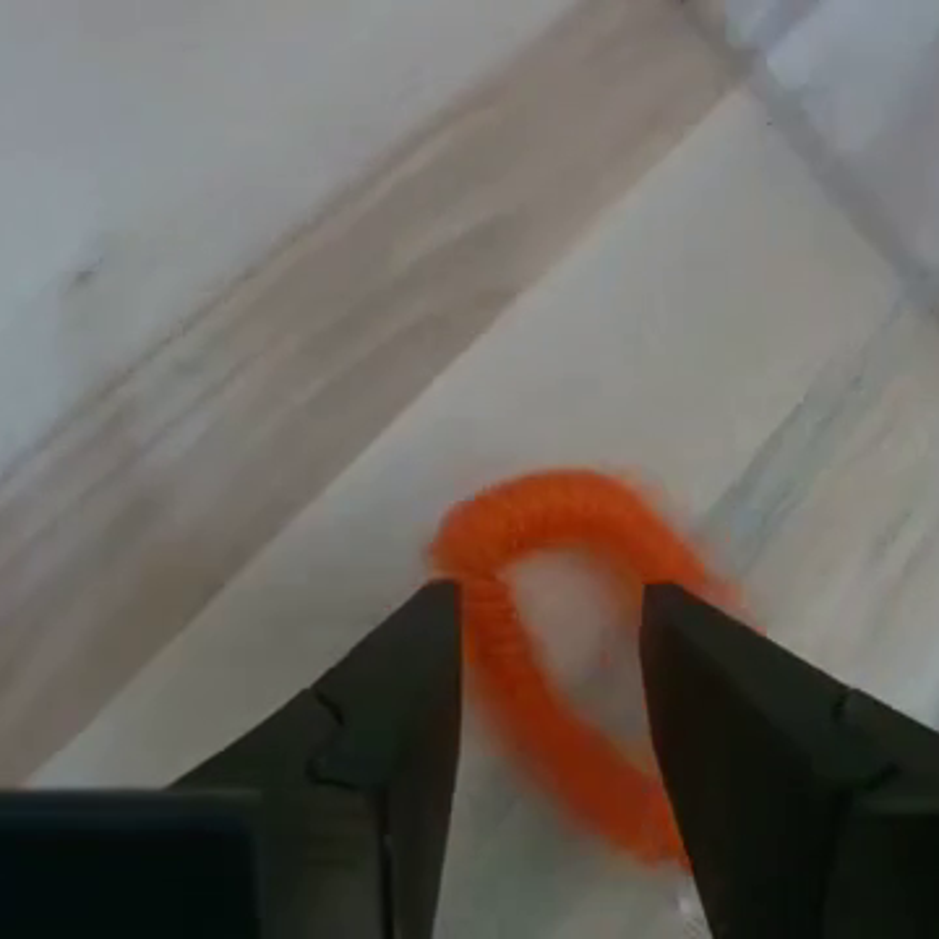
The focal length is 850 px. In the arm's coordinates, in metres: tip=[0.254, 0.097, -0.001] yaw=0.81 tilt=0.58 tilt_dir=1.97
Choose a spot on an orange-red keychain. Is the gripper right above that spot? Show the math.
Orange-red keychain: at (559, 640)
Where the gripper would land: (535, 625)
Offset right in the image: about 0.004 m
Offset up in the image: about -0.002 m
Image right, in the arm's axes = (cos(yaw), sin(yaw)) = (cos(0.81), sin(0.81)) = (0.689, 0.724)
Image up, in the arm's axes = (-sin(yaw), cos(yaw)) = (-0.724, 0.689)
Move = offset right * image right + offset up * image up = 0.004 * (0.689, 0.724) + (-0.002) * (-0.724, 0.689) = (0.004, 0.002) m
Goal = tip + move = (0.254, 0.097) + (0.004, 0.002) = (0.258, 0.099) m
Distance to move = sqrt(0.004^2 + 0.002^2) = 0.004 m
Lined up (within 0.02 m)? 0.004 < 0.02, so yes
